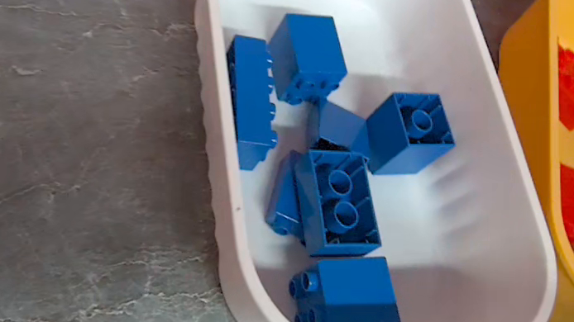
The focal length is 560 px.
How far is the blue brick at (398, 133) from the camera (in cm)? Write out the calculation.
Real span ~ 4.5 cm
Edges: (368, 135), (450, 130)
Span in the image = sqrt((450 - 368)**2 + (135 - 130)**2) = 82 px
Depth = focal length * real span / span in the image = 560 * 4.5 / 82 = 30.7 cm
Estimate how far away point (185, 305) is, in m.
0.28
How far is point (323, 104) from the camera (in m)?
0.33
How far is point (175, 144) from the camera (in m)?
0.31
